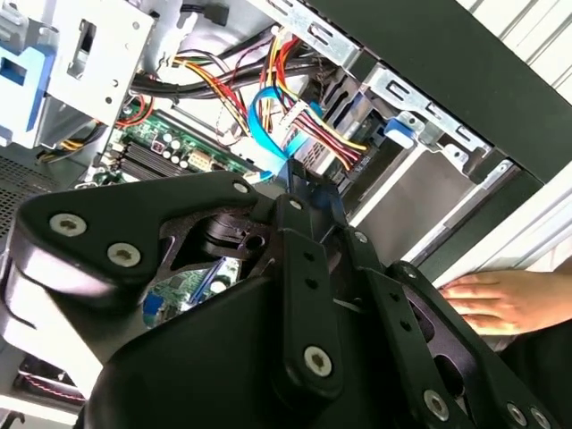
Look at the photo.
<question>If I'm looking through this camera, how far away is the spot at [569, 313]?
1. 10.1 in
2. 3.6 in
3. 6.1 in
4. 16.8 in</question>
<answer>4</answer>
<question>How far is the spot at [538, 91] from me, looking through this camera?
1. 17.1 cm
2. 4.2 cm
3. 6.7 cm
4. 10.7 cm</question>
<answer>1</answer>
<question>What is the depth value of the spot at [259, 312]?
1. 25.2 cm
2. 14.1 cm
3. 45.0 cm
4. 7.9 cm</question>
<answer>4</answer>
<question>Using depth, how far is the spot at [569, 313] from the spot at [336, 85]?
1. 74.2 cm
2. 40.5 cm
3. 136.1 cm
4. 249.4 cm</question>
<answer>2</answer>
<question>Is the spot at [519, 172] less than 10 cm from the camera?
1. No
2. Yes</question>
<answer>1</answer>
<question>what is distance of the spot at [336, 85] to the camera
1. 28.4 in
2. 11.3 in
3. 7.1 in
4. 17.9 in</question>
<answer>2</answer>
